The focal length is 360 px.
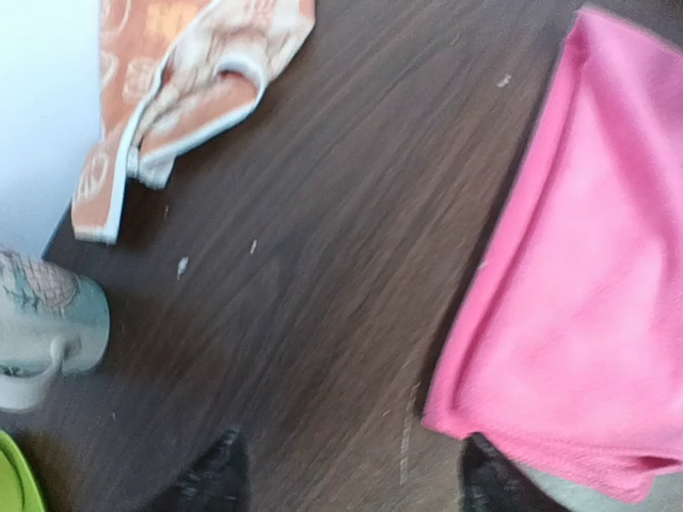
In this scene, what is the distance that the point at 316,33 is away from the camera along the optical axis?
253 millimetres

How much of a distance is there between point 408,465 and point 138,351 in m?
0.190

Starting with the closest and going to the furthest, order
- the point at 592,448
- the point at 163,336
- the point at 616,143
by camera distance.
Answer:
the point at 592,448, the point at 616,143, the point at 163,336

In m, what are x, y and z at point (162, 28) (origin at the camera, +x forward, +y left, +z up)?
(0.239, 0.166, 0.211)

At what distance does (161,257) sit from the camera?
22.9cm

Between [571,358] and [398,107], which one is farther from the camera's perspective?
[398,107]

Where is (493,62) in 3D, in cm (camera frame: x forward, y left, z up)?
(21.4, -10.1, 14.5)

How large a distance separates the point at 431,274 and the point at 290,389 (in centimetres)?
10.0

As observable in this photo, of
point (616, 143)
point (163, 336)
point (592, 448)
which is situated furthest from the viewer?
point (163, 336)

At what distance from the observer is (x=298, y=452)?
18.0cm

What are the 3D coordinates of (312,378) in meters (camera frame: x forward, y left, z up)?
(0.189, 0.021, -0.061)

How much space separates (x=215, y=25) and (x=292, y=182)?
0.143m

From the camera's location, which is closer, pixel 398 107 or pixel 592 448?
pixel 592 448

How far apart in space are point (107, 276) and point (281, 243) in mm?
153

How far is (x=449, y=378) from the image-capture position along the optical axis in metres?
0.162

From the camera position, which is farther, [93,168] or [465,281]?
[93,168]

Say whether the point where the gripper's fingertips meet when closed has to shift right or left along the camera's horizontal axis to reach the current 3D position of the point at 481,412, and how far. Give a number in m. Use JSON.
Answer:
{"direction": "right", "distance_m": 0.061}

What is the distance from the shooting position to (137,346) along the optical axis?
217 millimetres

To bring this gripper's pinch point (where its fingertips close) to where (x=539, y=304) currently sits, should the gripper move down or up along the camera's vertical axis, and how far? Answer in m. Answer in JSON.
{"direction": "up", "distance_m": 0.034}

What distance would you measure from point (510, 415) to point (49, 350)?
0.879 ft

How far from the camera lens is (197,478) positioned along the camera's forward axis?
0.214 ft

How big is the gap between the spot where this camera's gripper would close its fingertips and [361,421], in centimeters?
8.9

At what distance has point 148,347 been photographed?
0.215 meters

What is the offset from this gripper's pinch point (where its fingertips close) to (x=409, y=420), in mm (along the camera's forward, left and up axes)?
(80, -29, -27)

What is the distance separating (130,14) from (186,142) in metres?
0.143

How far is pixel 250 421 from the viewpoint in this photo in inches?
7.45

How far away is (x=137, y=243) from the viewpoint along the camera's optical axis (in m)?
0.238
